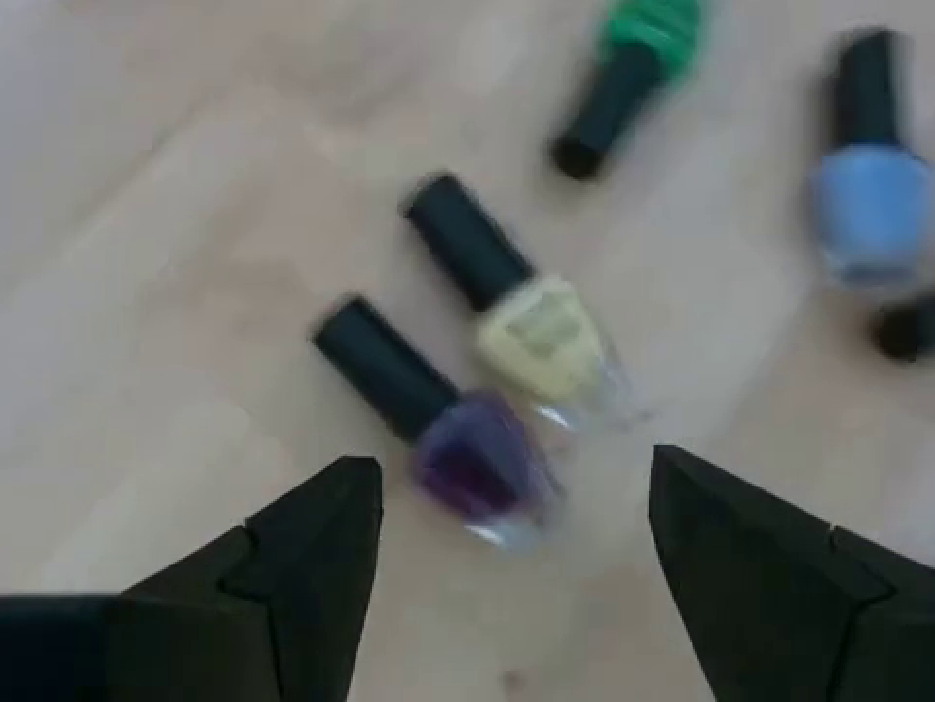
Measured left/right from the fingertips, the purple bottle at (480, 465) sits 0.005 m to the left.
In end-effector coordinates, the vertical delta from the gripper's pointing axis to the yellow nail polish bottle at (546, 348) is 0.011 m up.
The TCP must translate sideways to align with the yellow nail polish bottle at (546, 348), by 0.010 m to the right.
In the gripper's forward direction, the gap from the tips to the yellow nail polish bottle at (546, 348) measures 0.032 m.
The fingertips would draw even with the purple bottle at (480, 465) after a forward move of 0.009 m.
